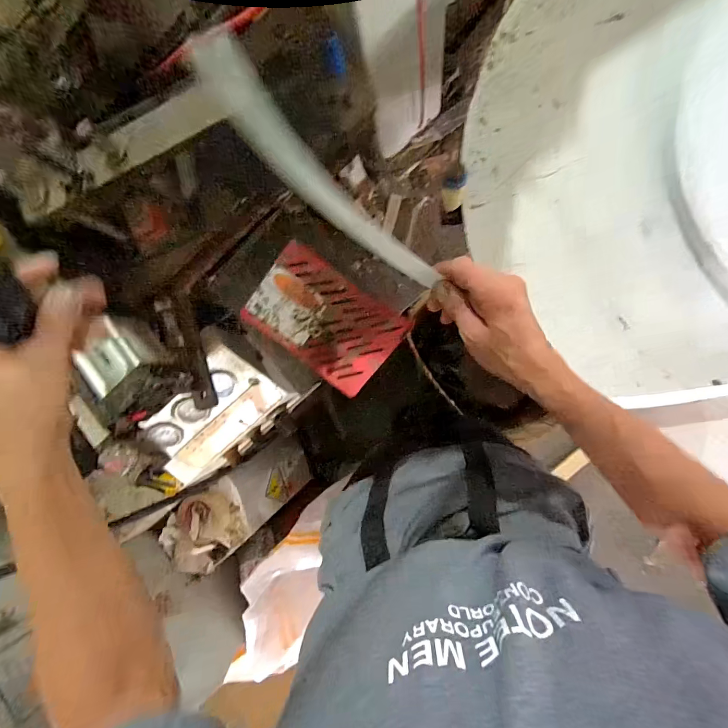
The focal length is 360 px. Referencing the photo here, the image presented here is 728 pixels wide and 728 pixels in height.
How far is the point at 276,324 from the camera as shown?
1.662 feet

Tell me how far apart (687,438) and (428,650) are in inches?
14.35

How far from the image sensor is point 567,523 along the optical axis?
39.6 centimetres

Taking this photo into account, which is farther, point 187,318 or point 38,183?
point 187,318

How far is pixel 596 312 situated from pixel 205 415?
62.3cm

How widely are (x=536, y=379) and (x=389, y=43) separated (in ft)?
1.69

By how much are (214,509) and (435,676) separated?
744 mm

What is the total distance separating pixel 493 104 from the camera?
0.42 m

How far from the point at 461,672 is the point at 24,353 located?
1.134 ft

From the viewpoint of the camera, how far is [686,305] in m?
0.39

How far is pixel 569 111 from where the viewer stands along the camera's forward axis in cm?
40.7

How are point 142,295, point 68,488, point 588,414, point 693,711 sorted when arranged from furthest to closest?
point 142,295, point 588,414, point 68,488, point 693,711

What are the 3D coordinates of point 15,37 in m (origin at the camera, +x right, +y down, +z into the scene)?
(-0.395, -0.370, 0.404)

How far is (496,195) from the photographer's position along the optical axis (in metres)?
0.41

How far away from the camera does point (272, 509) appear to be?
0.93 metres

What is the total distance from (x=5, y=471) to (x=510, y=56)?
0.62m

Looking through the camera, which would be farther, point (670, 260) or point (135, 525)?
point (135, 525)

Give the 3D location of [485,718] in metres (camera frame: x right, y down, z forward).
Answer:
(0.057, 0.165, 0.166)

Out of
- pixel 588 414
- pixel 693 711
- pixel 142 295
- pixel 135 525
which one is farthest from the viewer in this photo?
pixel 135 525

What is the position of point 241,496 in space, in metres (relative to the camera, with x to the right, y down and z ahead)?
(-0.286, 0.309, 0.829)

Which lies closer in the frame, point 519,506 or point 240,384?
point 519,506

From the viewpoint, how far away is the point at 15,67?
42.0 centimetres

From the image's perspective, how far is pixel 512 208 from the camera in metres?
0.40
